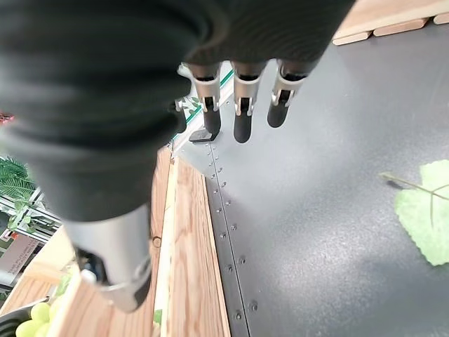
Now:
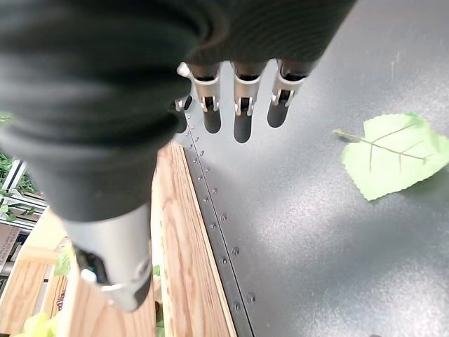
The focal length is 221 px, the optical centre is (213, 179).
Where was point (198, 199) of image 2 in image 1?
[214, 234]
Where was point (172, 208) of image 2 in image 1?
[185, 242]
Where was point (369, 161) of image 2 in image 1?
[430, 214]
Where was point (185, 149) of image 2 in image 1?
[207, 178]
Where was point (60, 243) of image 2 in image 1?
[67, 264]
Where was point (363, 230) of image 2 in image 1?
[426, 304]
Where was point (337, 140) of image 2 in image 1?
[386, 184]
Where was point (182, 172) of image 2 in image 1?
[200, 202]
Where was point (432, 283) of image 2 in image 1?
out of view
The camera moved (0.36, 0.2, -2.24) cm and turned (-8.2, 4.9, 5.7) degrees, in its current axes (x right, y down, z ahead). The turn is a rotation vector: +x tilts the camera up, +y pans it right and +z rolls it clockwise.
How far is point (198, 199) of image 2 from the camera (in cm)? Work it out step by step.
Same point in image 1: (214, 234)
Lens distortion: small
With the camera's turn undone = (214, 234) rotated by (8.2, -4.9, -5.7) degrees = (199, 202)
Disparity in y = 202 - 199 = 3 px, too small to triangulate
Depth by eye ≈ 33.5 cm
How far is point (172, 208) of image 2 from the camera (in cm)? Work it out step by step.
Same point in image 1: (185, 242)
Lens distortion: small
With the camera's turn undone = (185, 242) rotated by (8.2, -4.9, -5.7) degrees = (171, 213)
Disparity in y = 213 - 208 = 5 px, too small to triangulate
Depth by eye ≈ 26.4 cm
